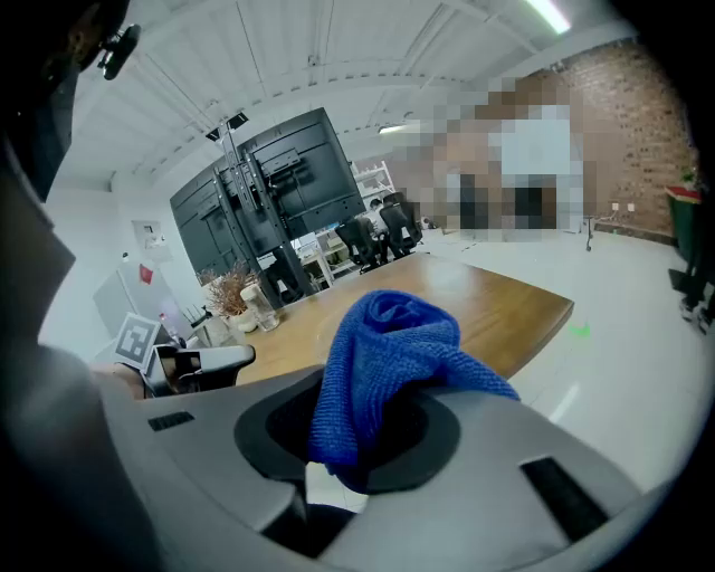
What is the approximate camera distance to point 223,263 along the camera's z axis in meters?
0.88

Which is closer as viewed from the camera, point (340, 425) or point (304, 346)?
point (340, 425)

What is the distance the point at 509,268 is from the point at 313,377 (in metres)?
2.18

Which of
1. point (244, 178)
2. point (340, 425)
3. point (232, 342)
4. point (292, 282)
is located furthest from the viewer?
point (292, 282)

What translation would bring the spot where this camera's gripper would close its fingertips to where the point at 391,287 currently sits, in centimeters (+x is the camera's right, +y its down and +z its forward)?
(11.5, -4.4, 37.8)

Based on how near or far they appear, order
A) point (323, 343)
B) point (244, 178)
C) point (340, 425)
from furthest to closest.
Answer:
point (244, 178), point (323, 343), point (340, 425)

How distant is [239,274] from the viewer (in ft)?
1.79

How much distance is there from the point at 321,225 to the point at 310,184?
0.23 metres

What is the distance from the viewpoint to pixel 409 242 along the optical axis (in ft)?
7.66

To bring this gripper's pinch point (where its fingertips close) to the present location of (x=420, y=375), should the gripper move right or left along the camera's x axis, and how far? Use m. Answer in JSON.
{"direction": "right", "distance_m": 0.041}

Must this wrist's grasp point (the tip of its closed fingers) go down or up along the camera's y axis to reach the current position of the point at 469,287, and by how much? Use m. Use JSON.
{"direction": "up", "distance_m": 0.046}

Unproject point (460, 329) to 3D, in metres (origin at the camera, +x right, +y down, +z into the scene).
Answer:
(0.175, 0.073, 0.246)

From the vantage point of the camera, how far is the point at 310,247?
2.74 m

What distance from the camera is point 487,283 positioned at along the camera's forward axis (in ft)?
1.03

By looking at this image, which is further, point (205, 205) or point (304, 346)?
point (205, 205)

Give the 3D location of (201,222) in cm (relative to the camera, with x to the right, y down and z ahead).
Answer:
(-94.5, -38.2, 80.0)

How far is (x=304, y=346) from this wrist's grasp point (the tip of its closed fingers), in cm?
30.4

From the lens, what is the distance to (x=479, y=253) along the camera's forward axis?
2.02 metres

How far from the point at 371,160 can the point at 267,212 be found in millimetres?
3627

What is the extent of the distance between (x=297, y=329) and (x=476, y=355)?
0.43m

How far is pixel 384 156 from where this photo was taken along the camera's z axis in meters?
3.27

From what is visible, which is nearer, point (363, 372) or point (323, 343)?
point (363, 372)

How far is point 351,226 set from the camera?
7.573 feet

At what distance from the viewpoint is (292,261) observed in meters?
0.81

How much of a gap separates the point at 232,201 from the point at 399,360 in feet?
3.44

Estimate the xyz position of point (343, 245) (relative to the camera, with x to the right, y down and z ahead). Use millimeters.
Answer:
(-210, -756, 3199)

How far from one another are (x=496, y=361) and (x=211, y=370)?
0.37m
